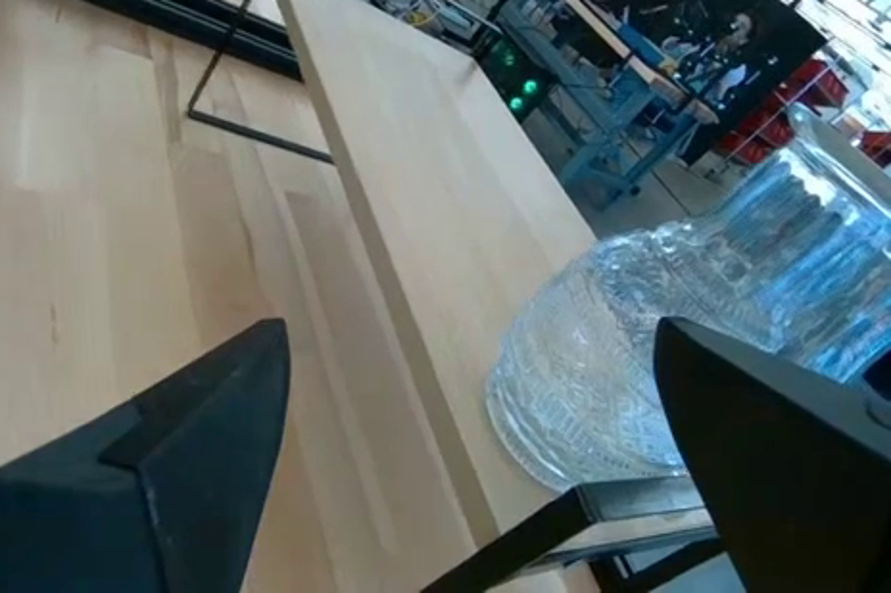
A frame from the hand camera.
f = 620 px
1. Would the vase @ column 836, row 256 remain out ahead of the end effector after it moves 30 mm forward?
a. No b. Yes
b. Yes
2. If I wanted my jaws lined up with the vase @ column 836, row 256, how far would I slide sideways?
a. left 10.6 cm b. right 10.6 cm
b. right 10.6 cm
